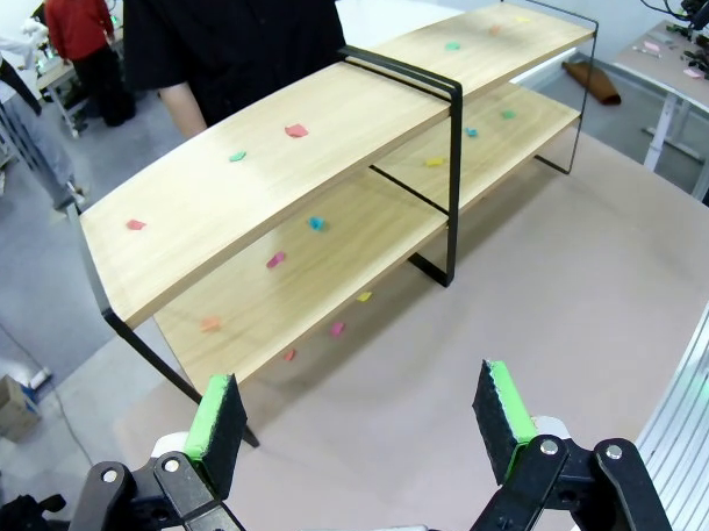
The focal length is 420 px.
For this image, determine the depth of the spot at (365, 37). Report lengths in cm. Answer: 141.4
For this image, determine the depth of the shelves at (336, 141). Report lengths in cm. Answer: 41.1
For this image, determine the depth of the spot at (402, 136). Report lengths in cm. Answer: 40.9
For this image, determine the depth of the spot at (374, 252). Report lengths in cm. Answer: 55.0
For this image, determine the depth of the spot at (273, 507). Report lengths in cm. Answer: 50.5
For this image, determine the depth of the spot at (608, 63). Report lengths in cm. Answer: 261.2
